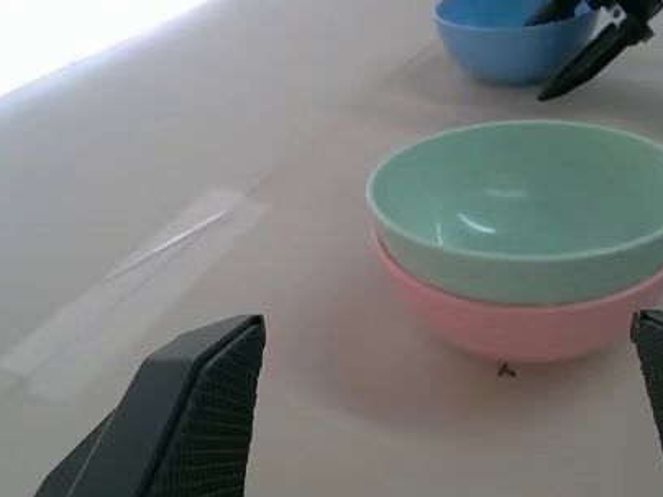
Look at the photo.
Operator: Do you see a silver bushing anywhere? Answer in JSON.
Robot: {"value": false}
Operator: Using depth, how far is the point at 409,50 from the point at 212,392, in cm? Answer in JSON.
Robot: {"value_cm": 55.9}
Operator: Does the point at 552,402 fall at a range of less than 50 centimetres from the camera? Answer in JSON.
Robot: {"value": true}
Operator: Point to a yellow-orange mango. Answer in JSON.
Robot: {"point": null}
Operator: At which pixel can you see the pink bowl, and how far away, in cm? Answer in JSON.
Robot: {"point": [522, 327], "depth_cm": 22.9}
